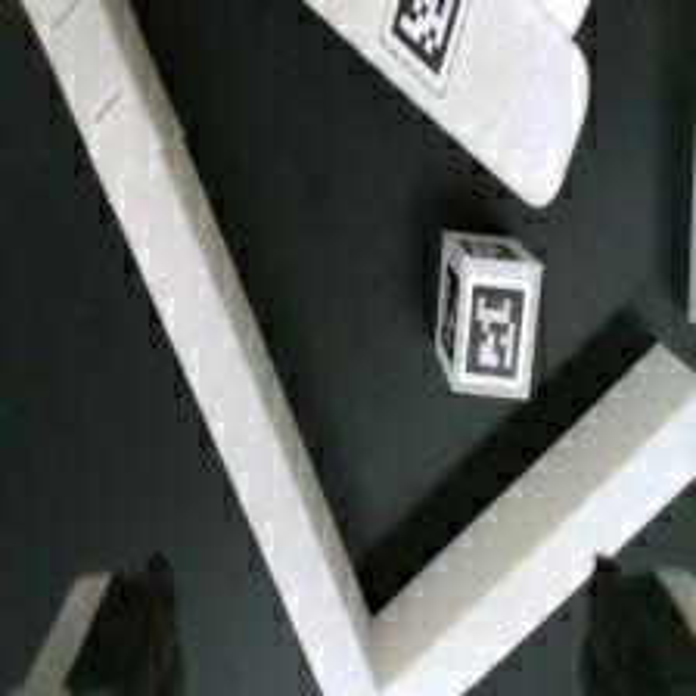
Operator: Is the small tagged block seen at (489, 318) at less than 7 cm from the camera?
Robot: No.
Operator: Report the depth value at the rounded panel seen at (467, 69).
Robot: 17.5 cm.
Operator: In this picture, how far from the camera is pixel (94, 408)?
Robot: 21.0 cm.
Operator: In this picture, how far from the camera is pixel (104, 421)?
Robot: 21.1 cm.
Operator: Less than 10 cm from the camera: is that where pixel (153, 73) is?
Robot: No.
